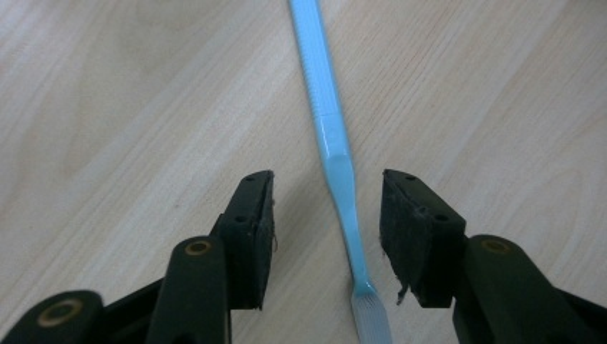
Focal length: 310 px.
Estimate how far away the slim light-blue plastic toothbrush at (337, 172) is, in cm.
12.8
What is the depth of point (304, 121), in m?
0.138
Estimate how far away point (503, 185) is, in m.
0.138
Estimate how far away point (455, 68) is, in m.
0.141
